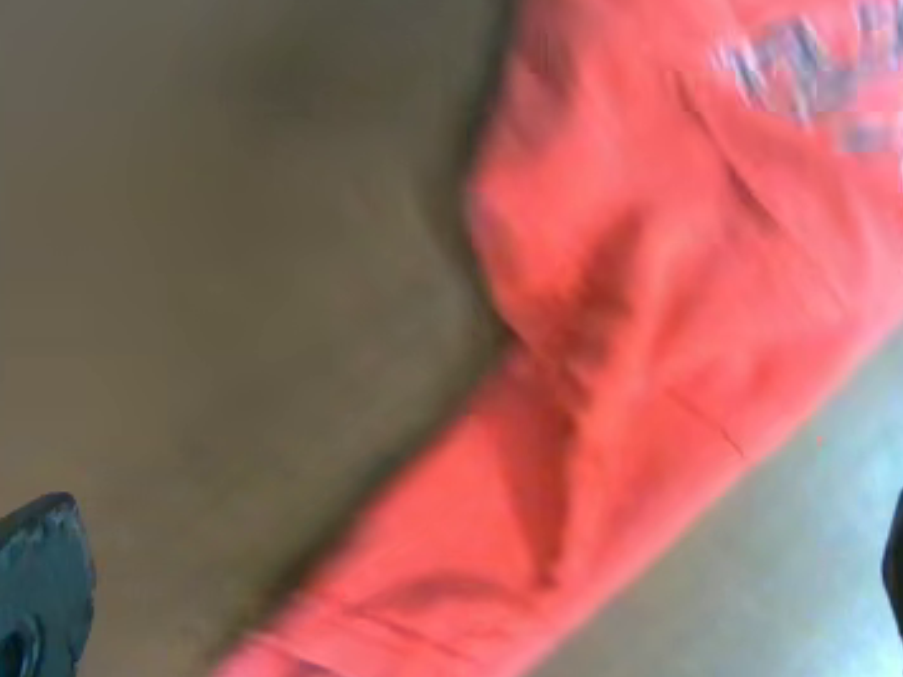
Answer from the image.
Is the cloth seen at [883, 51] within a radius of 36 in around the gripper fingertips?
Yes.
